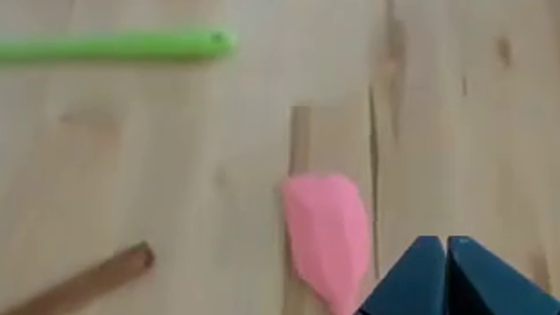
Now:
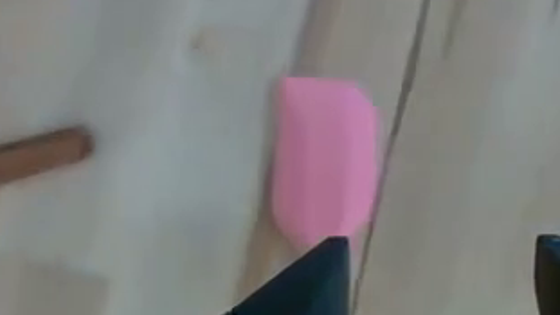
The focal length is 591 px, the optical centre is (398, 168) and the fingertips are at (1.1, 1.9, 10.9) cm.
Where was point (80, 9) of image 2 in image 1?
[132, 172]
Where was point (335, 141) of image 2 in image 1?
[332, 214]
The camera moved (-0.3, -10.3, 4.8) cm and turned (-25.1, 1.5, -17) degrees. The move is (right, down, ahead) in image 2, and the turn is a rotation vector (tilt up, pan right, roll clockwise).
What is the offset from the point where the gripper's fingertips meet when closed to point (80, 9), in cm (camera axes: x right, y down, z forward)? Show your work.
Same point in image 1: (132, 172)
Lens distortion: small
Corrected for the turn = (132, 172) rotated by (25.1, -1.5, 17) degrees = (130, -200)
Shift in y = -200 - 9 = -209 px
Pixels from centre = -200 - 168 = -368 px
Depth = (focal length × move down - pixels from centre × move ahead) / shift = (591 × (-10.3) - (-368) × 4.8) / (-209) = (-6087.3 - (-1766.4)) / (-209) = -4320.9 / (-209) = 20.7 cm
Right of the camera ≈ -11.3 cm
Down from the camera ≈ -5.6 cm
From the fingertips = (right, down, depth) - fingertips = (-11.3, -5.6, 20.7) - (1.1, 1.9, 10.9) = (-12.4, -7.5, 9.8) cm
If I closed now, would that point be between the fingertips? no
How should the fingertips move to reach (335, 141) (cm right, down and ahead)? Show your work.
Same point in image 1: (332, 214)
Lens distortion: small
Corrected for the turn = (332, 214) rotated by (25.1, -1.5, 17) degrees = (340, -77)
Shift in y = -77 - 141 = -218 px
Pixels from centre = -77 - 168 = -245 px
Depth = (focal length × move down - pixels from centre × move ahead) / shift = (591 × (-10.3) - (-245) × 4.8) / (-218) = (-6087.3 - (-1176)) / (-218) = -4911.3 / (-218) = 22.5 cm
Right of the camera = (x - centre x) × depth / focal length = (335 - 398) × 22.5 / 591 = -2.4 cm
Down from the camera = (y - centre y) × depth / focal length = (141 - 168) × 22.5 / 591 = -1.0 cm
From the fingertips = (right, down, depth) - fingertips = (-2.4, -1.0, 22.5) - (1.1, 1.9, 10.9) = (-3.5, -2.9, 11.6) cm
If I closed now, would that point be between the fingertips? no
